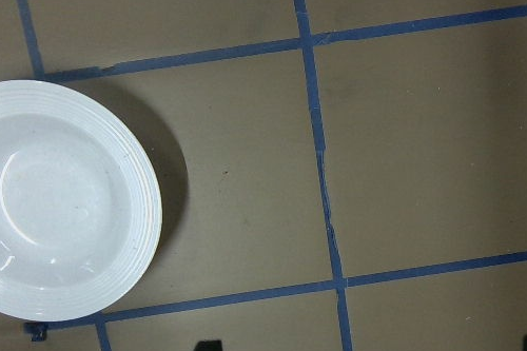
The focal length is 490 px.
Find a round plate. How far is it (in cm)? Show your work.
Position in the image: (130, 203)
Edge pixels: (77, 92), (77, 317)
Apparent size = 317 − 92 = 225 px
True size ≈ 21.1 cm
Distance = focal length × true size / apparent size = 490 × 21.1 / 225 = 46.0 cm
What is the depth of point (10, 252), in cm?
45.8
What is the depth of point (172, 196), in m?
0.471
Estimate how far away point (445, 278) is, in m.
0.502
